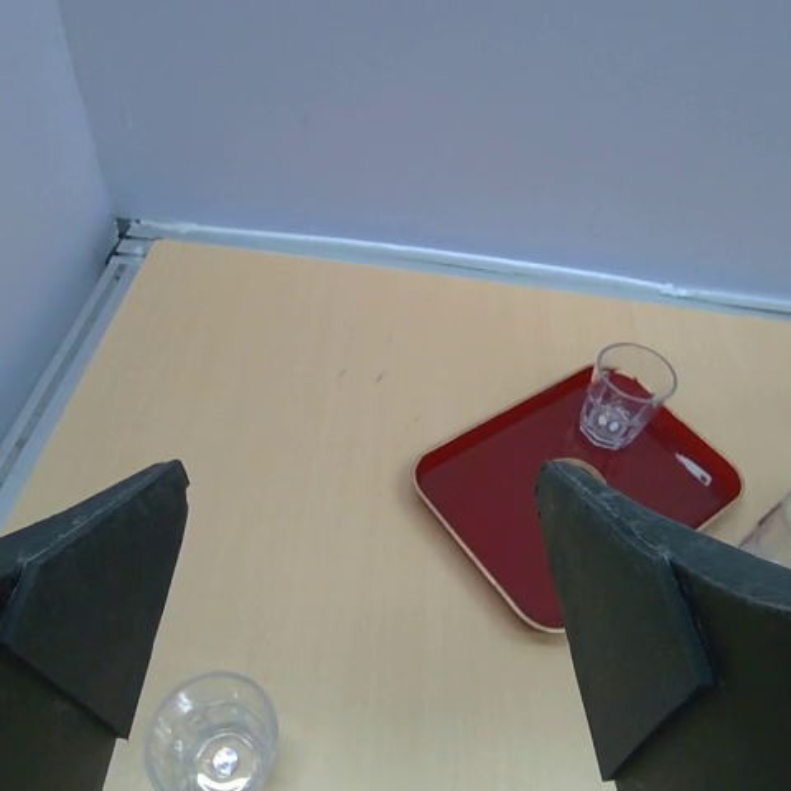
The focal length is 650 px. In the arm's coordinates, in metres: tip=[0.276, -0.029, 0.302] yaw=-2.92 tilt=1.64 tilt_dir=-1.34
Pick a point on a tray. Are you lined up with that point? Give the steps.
Tray: at (475, 482)
Spot straight below the gripper: (330, 784)
Gap right in the image: about 0.101 m
Gap up in the image: about 0.211 m
Image right, in the arm's axes = (cos(yaw), sin(yaw)) = (cos(-2.92), sin(-2.92)) = (-0.976, -0.220)
Image up, in the arm's axes = (-sin(yaw), cos(yaw)) = (0.220, -0.976)
Move = gap right * image right + gap up * image up = 0.101 * (-0.976, -0.220) + 0.211 * (0.220, -0.976) = (-0.052, -0.228) m
Target = tip + move = (0.276, -0.029) + (-0.052, -0.228) = (0.224, -0.257) m
Distance to move = sqrt((-0.052)^2 + (-0.228)^2) = 0.234 m
Lined up (within 0.02 m)? 0.234 >= 0.02, so no
